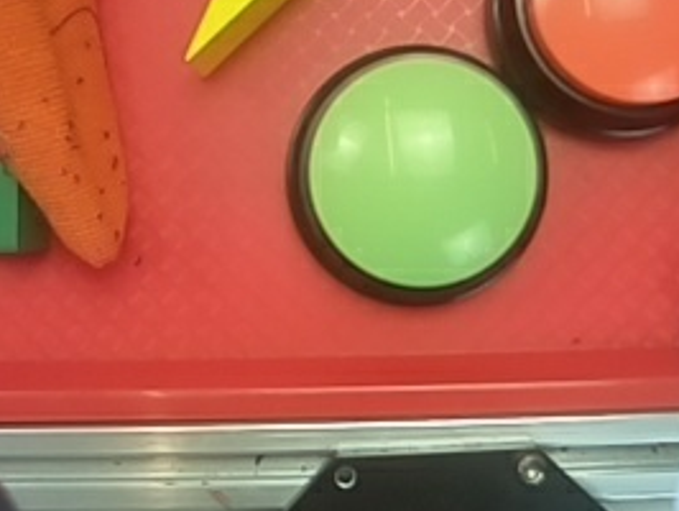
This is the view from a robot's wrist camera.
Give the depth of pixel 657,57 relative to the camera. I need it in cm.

25.7

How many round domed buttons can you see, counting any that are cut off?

Two

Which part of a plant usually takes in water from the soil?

The roots

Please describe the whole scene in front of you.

I'm looking down at a red tray-like surface holding a green dome in a dark ring, with part of a similar orange-red one at the upper right. On the left are an orange, speckled fabric object shaped like a carrot and part of a green block, and a yellow block pokes in at the top. A silver metal rail with a black bracket runs along the bottom.

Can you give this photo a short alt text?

A top-down view of colourful objects on a red textured surface beside a metal frame.

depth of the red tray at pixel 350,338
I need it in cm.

28.9

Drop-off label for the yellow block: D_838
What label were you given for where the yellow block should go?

The yellow block should go to D_838.

